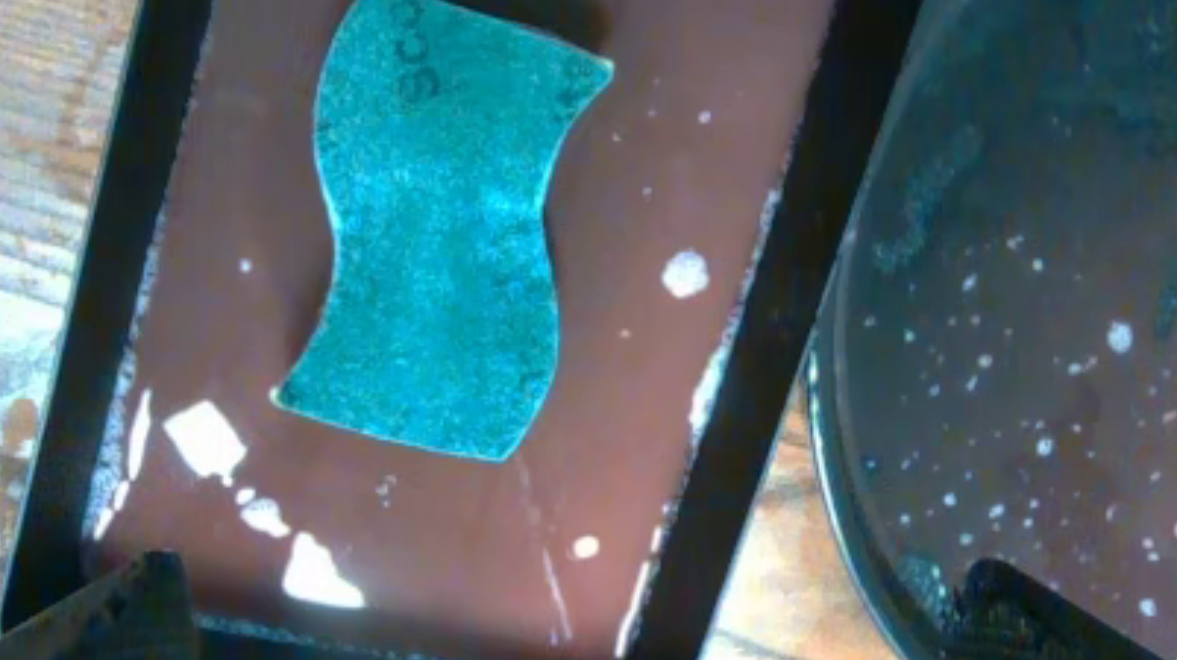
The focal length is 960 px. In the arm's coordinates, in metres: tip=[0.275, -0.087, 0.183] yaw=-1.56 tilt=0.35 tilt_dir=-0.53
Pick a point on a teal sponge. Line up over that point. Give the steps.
Teal sponge: pixel (438, 227)
Spot straight below the gripper: (457, 302)
Error right in the image ≈ -0.004 m
Error up in the image ≈ 0.020 m
Image right, in the arm's axes = (cos(yaw), sin(yaw)) = (cos(-1.56), sin(-1.56)) = (0.011, -1.000)
Image up, in the arm's axes = (-sin(yaw), cos(yaw)) = (1.000, 0.011)
Move = error right × image right + error up × image up = -0.004 × (0.011, -1.000) + 0.020 × (1.000, 0.011) = (0.020, 0.004) m
Goal = tip + move = (0.275, -0.087) + (0.020, 0.004) = (0.295, -0.083) m
Length of the move = √(0.020² + 0.004²) = 0.02040 m
Already lined up (within 0.02 m)? 0.02040 ≥ 0.02, so no
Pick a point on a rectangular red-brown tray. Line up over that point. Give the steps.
Rectangular red-brown tray: pixel (788, 124)
Spot straight below the gripper: (457, 302)
Error right in the image ≈ 0.103 m
Error up in the image ≈ 0.048 m
Image right, in the arm's axes = (cos(yaw), sin(yaw)) = (cos(-1.56), sin(-1.56)) = (0.011, -1.000)
Image up, in the arm's axes = (-sin(yaw), cos(yaw)) = (1.000, 0.011)
Move = error right × image right + error up × image up = 0.103 × (0.011, -1.000) + 0.048 × (1.000, 0.011) = (0.049, -0.102) m
Goal = tip + move = (0.275, -0.087) + (0.049, -0.102) = (0.324, -0.189) m
Length of the move = √(0.049² + (-0.102)²) = 0.113 m
Already lined up (within 0.02 m)? 0.113 ≥ 0.02, so no
